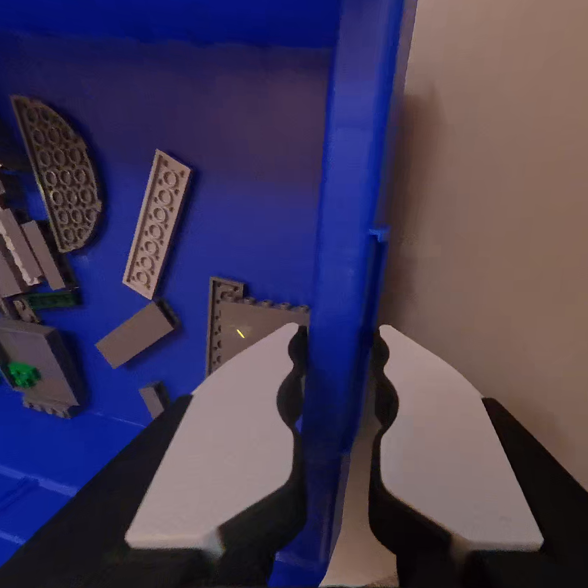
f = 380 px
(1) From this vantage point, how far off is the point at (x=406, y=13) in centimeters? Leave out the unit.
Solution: 10.0
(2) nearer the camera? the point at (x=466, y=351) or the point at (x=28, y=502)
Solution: point at (x=466, y=351)
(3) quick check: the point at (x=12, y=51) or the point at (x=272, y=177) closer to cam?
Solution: point at (x=272, y=177)
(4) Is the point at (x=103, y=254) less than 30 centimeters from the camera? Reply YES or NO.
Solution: YES
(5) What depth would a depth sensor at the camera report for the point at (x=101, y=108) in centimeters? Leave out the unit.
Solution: 18.2
